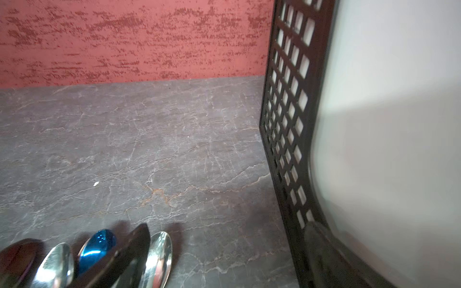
The image puts the large metal spoon @ <55, 272> at a depth of 16 centimeters.
Looking through the wrist camera, the vertical separation between the gripper's forward line and the large metal spoon @ <55, 272> is 9 centimeters down.
The side of the gripper that the large metal spoon @ <55, 272> is on is the left.
